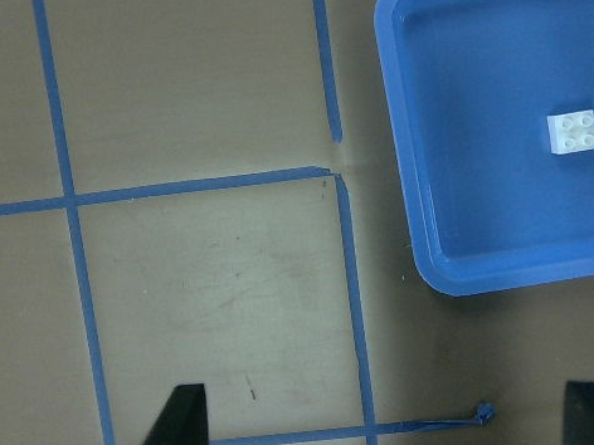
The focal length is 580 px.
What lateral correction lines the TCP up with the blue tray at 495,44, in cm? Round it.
Roughly 11 cm right for the blue tray at 495,44.
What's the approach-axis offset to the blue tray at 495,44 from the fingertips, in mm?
Approx. 351 mm.
